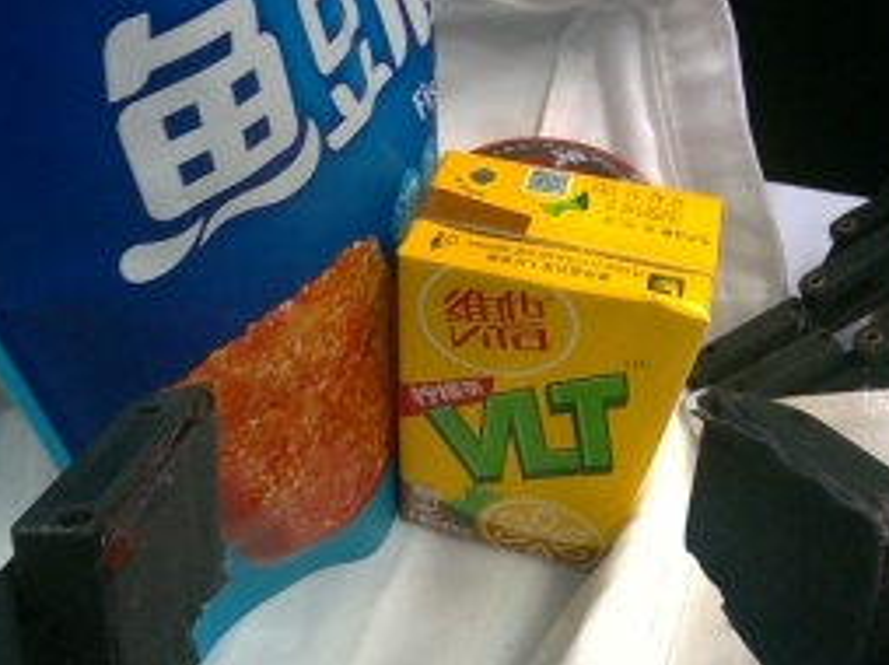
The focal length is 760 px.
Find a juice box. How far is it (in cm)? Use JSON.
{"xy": [547, 372], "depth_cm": 16.9}
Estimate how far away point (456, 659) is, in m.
0.21
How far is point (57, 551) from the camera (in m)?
0.07
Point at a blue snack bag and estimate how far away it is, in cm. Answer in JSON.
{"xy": [173, 208], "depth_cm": 12.0}
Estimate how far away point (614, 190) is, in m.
0.17
